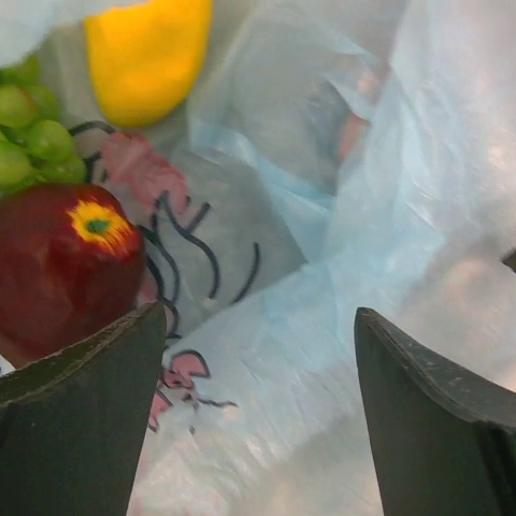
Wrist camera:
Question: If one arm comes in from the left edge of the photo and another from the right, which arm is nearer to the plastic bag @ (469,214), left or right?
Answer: right

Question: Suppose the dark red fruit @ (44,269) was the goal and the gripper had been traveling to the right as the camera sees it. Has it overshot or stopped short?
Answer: overshot

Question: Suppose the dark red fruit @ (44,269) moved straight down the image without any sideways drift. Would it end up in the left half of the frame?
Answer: yes

